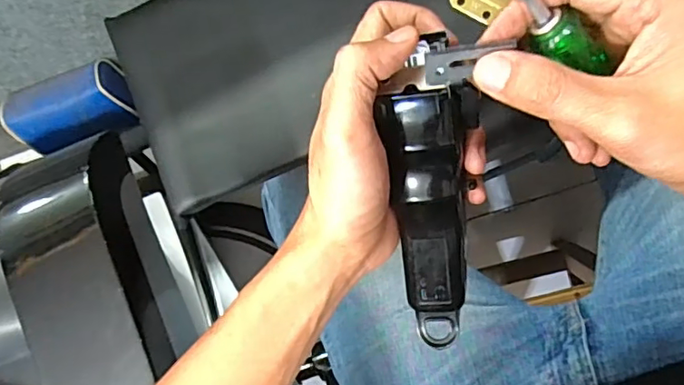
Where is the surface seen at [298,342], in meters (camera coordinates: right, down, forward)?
(-0.024, 0.080, 0.302)

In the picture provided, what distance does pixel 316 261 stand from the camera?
0.286 meters

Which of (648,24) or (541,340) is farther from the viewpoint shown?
(541,340)

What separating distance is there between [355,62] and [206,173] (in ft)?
1.007

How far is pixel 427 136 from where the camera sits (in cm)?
30.7

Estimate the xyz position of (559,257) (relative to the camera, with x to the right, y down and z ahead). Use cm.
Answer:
(37.1, 11.1, 96.3)

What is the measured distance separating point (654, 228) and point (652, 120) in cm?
36.7

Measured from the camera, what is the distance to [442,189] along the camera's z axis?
0.312m

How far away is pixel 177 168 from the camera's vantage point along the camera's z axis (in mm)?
541

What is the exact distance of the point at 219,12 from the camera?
52.3 centimetres

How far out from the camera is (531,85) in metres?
0.240

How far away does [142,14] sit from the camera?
1.766 feet

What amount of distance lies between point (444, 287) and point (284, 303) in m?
0.093

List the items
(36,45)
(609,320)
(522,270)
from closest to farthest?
(609,320)
(36,45)
(522,270)

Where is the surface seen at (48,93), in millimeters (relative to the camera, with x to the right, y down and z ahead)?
(-462, -156, 887)

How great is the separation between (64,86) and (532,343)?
778 millimetres

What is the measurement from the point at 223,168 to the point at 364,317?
19.7 centimetres

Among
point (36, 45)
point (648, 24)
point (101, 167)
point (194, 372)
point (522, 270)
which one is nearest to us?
point (648, 24)

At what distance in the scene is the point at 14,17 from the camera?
0.700m

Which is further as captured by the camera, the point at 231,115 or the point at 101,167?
the point at 231,115

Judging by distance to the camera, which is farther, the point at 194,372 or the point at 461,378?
the point at 461,378

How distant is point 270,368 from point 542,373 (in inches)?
11.44

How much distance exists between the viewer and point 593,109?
0.232m
